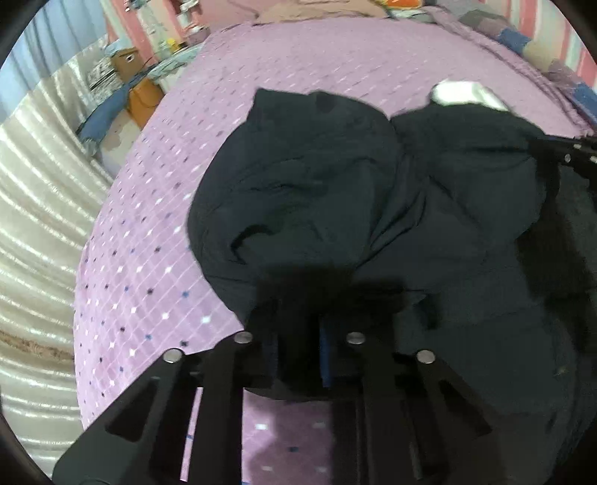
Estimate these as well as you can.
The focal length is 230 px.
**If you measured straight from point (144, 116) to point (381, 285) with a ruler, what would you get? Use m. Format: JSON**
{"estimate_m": 1.682}

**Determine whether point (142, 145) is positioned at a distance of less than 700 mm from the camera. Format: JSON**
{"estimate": true}

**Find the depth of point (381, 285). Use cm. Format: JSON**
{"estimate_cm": 12.5}

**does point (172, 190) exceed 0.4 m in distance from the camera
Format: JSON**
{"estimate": false}

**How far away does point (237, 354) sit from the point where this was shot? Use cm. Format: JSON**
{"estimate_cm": 7.1}

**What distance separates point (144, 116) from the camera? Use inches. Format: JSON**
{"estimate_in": 44.0}

